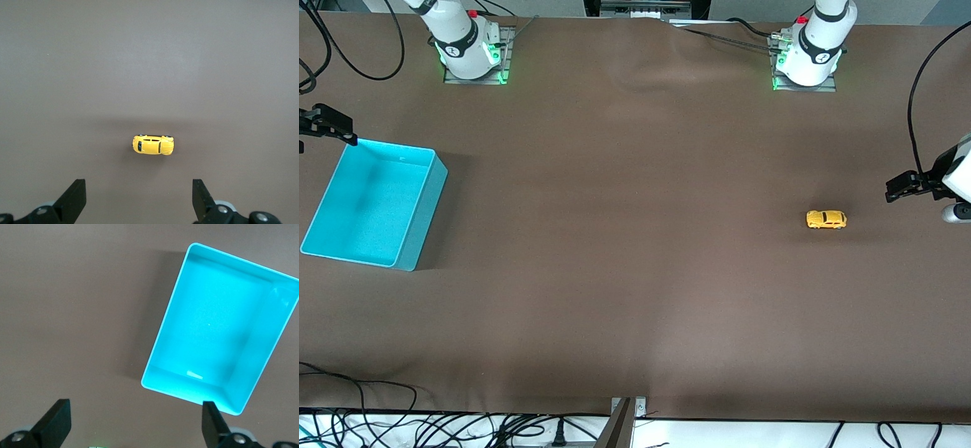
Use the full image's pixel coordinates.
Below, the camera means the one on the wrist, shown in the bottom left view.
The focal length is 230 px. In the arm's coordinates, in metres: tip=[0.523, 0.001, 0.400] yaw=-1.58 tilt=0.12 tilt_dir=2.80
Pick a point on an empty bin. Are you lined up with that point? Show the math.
Empty bin: pixel (256, 369)
Where the gripper would land: (153, 311)
Gap right in the image ≈ 0.229 m
Gap up in the image ≈ -0.115 m
Image right, in the arm's axes = (cos(yaw), sin(yaw)) = (cos(-1.58), sin(-1.58)) = (-0.009, -1.000)
Image up, in the arm's axes = (-sin(yaw), cos(yaw)) = (1.000, -0.009)
Move = gap right · image right + gap up · image up = 0.229 · (-0.009, -1.000) + (-0.115) · (1.000, -0.009) = (-0.117, -0.228) m
New position = tip + move = (0.523, 0.001) + (-0.117, -0.228) = (0.406, -0.227) m
Length of the move = √((-0.117)² + (-0.228)²) = 0.256 m
Lined up (within 0.02 m)? 0.256 ≥ 0.02, so no
